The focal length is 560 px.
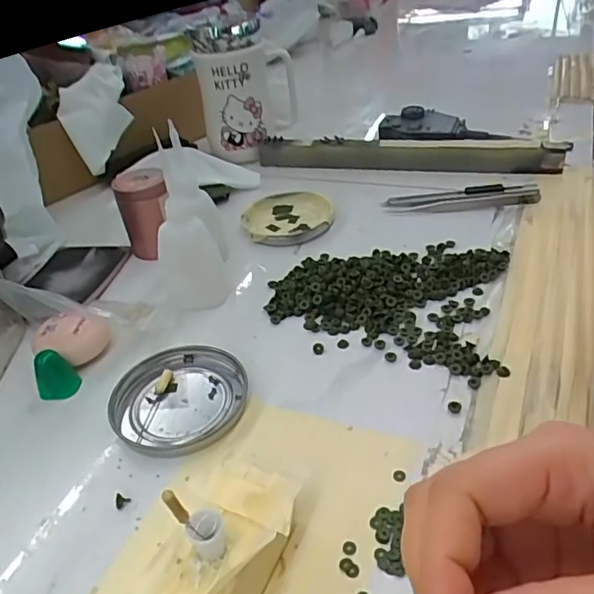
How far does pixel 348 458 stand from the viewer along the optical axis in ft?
0.94

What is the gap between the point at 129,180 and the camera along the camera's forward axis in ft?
1.46

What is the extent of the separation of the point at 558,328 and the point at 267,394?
17.9cm

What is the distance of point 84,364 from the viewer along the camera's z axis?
0.36 meters

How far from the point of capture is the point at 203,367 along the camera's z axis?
1.155 ft

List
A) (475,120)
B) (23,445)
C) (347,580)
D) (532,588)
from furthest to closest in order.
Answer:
1. (475,120)
2. (23,445)
3. (347,580)
4. (532,588)

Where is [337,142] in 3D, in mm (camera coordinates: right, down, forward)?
(41, -154, 558)

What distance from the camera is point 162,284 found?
1.296 feet

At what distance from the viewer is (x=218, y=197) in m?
0.54

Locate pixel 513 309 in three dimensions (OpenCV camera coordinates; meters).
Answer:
(0.138, 0.008, 0.354)

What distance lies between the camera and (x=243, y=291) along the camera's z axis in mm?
407

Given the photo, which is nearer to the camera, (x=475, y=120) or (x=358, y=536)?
(x=358, y=536)

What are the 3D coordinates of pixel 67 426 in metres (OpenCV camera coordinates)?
(-0.136, 0.076, 0.329)

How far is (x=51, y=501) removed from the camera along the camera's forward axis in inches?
11.27

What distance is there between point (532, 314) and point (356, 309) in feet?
0.36

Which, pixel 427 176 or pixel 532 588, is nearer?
pixel 532 588

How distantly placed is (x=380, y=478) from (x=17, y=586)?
0.17 m

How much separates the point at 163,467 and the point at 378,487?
0.369 ft

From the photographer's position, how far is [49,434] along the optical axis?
32.5 centimetres

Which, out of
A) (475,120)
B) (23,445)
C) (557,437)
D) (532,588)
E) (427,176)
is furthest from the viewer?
(475,120)

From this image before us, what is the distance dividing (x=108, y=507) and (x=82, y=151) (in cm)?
40.2

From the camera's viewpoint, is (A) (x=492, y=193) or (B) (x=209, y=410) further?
(A) (x=492, y=193)

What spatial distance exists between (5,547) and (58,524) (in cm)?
2.5
